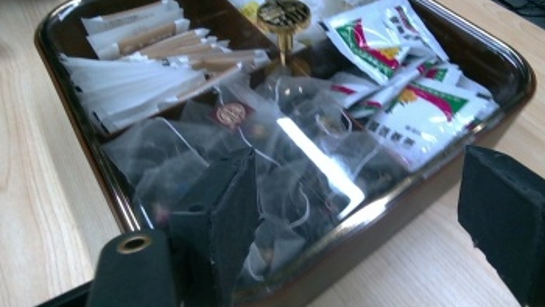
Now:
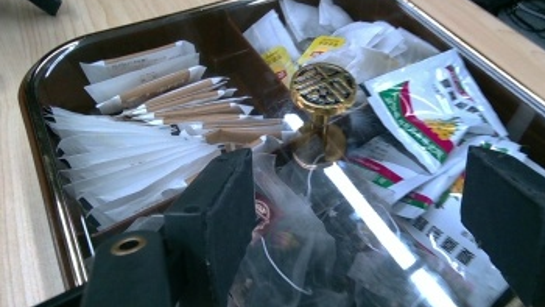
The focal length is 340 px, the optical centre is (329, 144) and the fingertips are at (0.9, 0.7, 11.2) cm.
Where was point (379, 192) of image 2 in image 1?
[336, 98]
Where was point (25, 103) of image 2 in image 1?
[41, 46]
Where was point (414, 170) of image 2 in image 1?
[366, 85]
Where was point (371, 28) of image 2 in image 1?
out of view
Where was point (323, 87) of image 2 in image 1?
[283, 14]
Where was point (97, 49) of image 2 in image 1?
[94, 8]
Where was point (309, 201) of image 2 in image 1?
[277, 104]
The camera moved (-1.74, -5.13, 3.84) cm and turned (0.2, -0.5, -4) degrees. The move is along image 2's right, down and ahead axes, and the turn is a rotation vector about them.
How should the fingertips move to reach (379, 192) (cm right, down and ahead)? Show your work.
In image 1: (336, 98)
Lens distortion: small
Without the rotation = (336, 98) rotated by (-0.2, 0.5, 4) degrees = (342, 100)
Shift in y = 100 − 192 = -92 px
Pixels from centre = 100 − 144 = -44 px
Depth = (focal length × move down − pixels from centre × move ahead) / shift = (340 × (-5.13) − (-44) × 3.84) / (-92) = (-1744.2 − (-168.96)) / (-92) = -1575.24 / (-92) = 17.1 cm
Right of the camera = (x − centre x) × depth / focal length = (379 − 329) × 17.1 / 340 = 2.5 cm
Down from the camera = (y − centre y) × depth / focal length = (192 − 144) × 17.1 / 340 = 2.4 cm
From the fingertips = (right, down, depth) − fingertips = (2.5, 2.4, 17.1) − (0.9, 0.7, 11.2) = (1.6, 1.7, 5.9) cm
Between the fingers? no
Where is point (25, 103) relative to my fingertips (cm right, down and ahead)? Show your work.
In image 1: (41, 46)
Lens distortion: small
Without the rotation = (41, 46) rotated by (-0.2, 0.5, 4) degrees = (54, 28)
Shift in y = 28 − 103 = -75 px
Pixels from centre = 28 − 144 = -116 px
Depth = (focal length × move down − pixels from centre × move ahead) / shift = (340 × (-5.13) − (-116) × 3.84) / (-75) = (-1744.2 − (-445.44)) / (-75) = -1298.76 / (-75) = 17.3 cm
Right of the camera = (x − centre x) × depth / focal length = (25 − 329) × 17.3 / 340 = -15.5 cm
Down from the camera = (y − centre y) × depth / focal length = (103 − 144) × 17.3 / 340 = -2.1 cm
From the fingertips = (right, down, depth) − fingertips = (-15.5, -2.1, 17.3) − (0.9, 0.7, 11.2) = (-16.4, -2.8, 6.1) cm
Between the fingers? no
